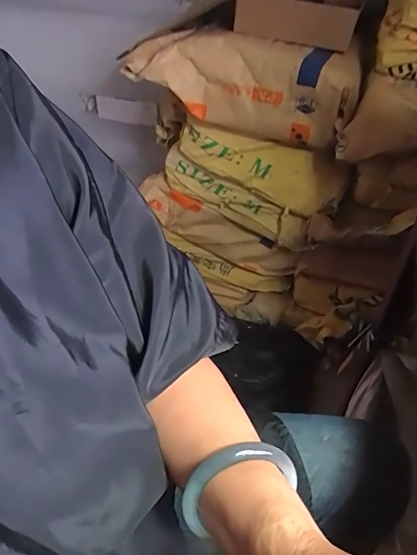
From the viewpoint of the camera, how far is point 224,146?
1.113 m

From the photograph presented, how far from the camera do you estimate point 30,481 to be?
210 mm

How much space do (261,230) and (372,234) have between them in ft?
1.009

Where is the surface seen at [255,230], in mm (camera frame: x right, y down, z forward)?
(138, -140, 1275)

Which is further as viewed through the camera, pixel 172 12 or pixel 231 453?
pixel 172 12

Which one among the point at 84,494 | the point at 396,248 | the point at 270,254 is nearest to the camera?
the point at 84,494

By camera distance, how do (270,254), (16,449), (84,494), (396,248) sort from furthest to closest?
(270,254)
(396,248)
(84,494)
(16,449)

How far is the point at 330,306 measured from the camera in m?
1.327

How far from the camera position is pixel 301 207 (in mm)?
1120

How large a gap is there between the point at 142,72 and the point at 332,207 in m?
0.562

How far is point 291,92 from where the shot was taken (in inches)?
38.12

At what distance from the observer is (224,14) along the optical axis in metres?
1.345

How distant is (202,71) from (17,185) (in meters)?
0.925

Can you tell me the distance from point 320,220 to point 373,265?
23.9cm

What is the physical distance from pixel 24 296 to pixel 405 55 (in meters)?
0.995

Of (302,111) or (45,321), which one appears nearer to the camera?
(45,321)

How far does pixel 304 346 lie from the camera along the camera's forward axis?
1.368 metres

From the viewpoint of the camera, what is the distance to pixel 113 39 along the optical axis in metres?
1.608

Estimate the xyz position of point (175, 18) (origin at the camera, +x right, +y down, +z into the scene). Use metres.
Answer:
(-0.110, -0.871, 1.443)

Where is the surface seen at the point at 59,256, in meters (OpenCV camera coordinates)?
(-0.074, -0.011, 0.214)

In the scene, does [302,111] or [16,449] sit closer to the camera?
[16,449]

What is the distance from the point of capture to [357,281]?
1274 millimetres

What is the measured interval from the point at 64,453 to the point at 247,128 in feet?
3.164
